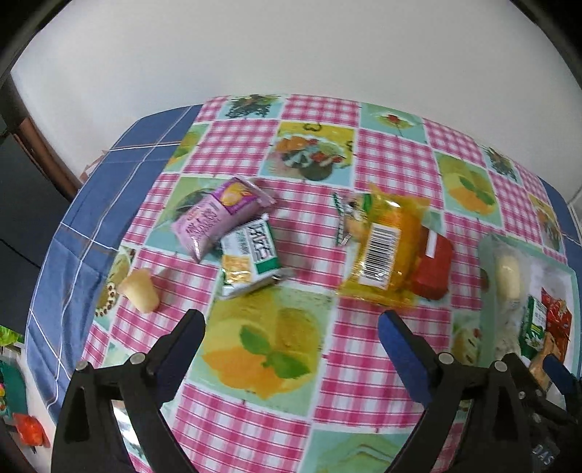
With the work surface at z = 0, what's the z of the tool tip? 6.9 centimeters.
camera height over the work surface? 20.1 centimeters.
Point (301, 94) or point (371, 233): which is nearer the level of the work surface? Point (301, 94).
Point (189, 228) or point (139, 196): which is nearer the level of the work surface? Point (139, 196).
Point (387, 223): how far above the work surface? 5.3 centimeters.
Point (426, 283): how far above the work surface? 2.7 centimeters.
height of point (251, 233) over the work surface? 2.4 centimeters.
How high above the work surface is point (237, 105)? 2.5 centimeters.
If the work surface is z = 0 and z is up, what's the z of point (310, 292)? 0.0 centimeters.
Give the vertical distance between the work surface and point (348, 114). 1.9 centimeters.
